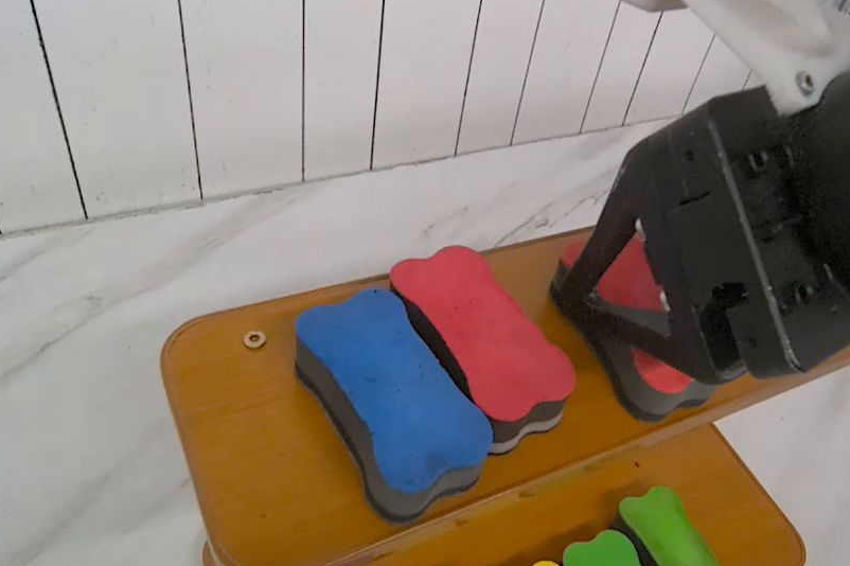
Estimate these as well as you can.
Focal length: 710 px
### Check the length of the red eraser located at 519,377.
I make the red eraser located at 519,377 about 6.8 cm.

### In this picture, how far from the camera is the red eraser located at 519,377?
Looks like 22.5 cm.

